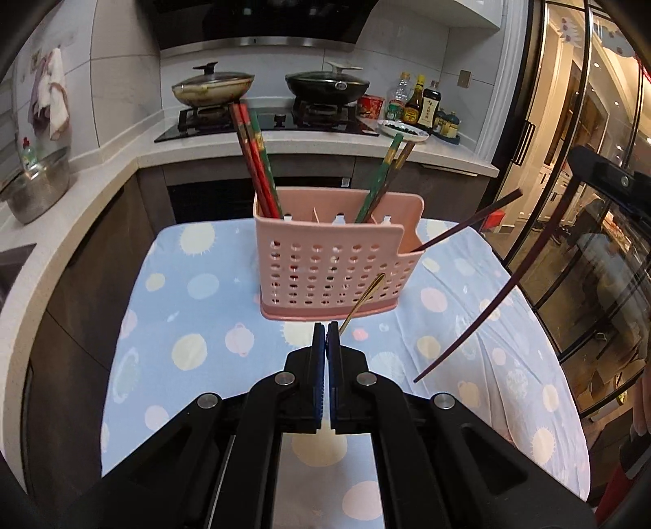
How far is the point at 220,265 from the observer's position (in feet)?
1.139

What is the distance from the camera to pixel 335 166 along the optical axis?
728 millimetres

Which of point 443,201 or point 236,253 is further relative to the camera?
point 443,201

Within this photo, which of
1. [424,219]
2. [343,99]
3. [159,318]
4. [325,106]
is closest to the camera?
[159,318]

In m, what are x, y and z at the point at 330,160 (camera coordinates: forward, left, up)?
(0.710, -0.015, 0.309)

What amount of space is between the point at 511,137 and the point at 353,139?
0.716 metres

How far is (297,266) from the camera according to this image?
24.3cm

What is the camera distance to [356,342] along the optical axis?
291mm

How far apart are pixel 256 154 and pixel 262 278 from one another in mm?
126

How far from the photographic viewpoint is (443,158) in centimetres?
75.1

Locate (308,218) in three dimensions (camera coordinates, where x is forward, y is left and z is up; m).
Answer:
(0.274, 0.020, 0.050)

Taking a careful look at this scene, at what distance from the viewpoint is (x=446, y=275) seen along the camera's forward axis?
0.401m

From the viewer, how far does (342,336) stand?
0.968 feet

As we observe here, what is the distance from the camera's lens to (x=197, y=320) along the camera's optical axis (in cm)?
27.9

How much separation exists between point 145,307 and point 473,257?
58.0cm

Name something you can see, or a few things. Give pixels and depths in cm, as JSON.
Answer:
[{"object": "gold spoon", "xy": [364, 297], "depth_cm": 29.3}, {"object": "blue spotted tablecloth", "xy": [195, 309], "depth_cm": 28.9}, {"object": "pink perforated utensil basket", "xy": [326, 265], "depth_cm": 24.5}]

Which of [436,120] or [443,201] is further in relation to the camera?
[436,120]

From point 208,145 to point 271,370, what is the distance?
610 mm
